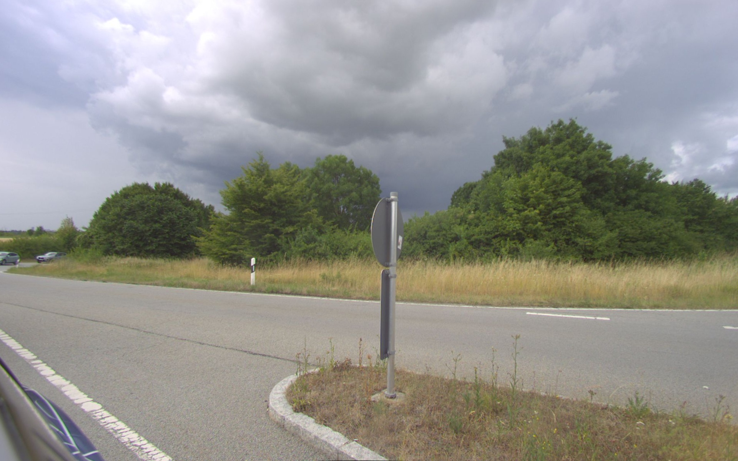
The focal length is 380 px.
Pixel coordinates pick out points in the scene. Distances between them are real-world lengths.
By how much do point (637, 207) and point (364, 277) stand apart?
805 inches

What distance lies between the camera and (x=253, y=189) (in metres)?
21.0

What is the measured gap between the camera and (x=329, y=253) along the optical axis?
21517 millimetres

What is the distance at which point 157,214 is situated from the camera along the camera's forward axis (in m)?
34.7

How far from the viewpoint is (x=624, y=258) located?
22.3m

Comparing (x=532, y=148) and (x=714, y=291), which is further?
(x=532, y=148)

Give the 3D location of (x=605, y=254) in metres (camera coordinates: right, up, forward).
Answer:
(13.46, -1.36, 21.25)

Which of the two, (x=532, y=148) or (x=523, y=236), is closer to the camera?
(x=523, y=236)

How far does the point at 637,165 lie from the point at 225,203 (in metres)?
26.7

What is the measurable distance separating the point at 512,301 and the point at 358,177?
19.3 metres

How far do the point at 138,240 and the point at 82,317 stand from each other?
28.3 meters

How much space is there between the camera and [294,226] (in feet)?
72.8

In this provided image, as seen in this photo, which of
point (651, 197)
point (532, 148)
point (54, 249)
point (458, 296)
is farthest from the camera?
point (54, 249)

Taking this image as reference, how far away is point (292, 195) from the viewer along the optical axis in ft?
71.6

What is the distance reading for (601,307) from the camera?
30.2ft

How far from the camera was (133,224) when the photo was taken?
32.5m

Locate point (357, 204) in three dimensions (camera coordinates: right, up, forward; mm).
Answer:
(-395, 1678, 27162)

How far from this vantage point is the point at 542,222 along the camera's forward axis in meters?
23.7

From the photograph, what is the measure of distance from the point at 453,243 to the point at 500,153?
11114 mm

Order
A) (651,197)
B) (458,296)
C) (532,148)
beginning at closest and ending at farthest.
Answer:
(458,296) < (651,197) < (532,148)

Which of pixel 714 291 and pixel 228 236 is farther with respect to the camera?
pixel 228 236

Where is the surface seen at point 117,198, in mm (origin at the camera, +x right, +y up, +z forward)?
(-26833, 3322, 41823)

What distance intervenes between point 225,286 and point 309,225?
33.1 ft
